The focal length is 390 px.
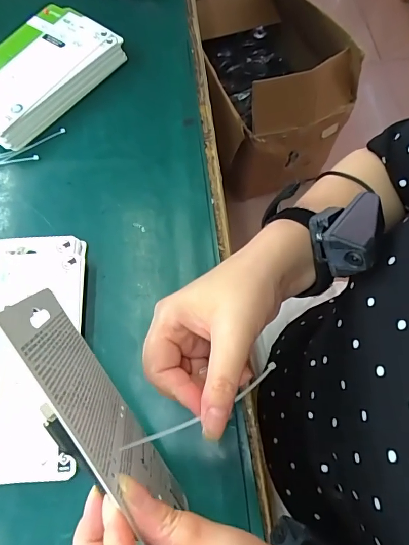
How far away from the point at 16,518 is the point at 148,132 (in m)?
0.36

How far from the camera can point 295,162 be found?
1123mm

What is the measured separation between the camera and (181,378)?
0.786 ft

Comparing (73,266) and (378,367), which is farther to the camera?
(73,266)

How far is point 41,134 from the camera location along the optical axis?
0.41 metres

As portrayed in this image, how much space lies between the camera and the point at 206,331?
242 millimetres

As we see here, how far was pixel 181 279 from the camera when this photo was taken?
359mm

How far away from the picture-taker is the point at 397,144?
33.4 centimetres

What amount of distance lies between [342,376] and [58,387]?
19.1cm

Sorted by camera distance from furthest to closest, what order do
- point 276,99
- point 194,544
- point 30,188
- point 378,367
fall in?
point 276,99
point 30,188
point 378,367
point 194,544

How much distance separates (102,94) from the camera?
1.430 feet

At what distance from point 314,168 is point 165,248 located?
0.94m

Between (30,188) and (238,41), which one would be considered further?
(238,41)

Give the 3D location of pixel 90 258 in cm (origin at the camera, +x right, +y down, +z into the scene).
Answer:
(-10.9, -1.3, 36.3)

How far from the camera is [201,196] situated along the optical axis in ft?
1.27

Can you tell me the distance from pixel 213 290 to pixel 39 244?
203 mm

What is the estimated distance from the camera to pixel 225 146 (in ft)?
3.58

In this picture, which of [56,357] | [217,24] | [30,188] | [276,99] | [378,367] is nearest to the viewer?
[56,357]

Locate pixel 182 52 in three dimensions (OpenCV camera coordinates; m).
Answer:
(-0.027, -0.269, 0.456)

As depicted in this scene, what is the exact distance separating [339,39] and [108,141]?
77.3 centimetres

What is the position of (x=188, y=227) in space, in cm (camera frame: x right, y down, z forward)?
(-1.6, -4.4, 37.4)

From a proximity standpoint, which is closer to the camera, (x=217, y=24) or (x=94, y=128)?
(x=94, y=128)

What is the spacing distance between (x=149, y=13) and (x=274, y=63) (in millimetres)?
962
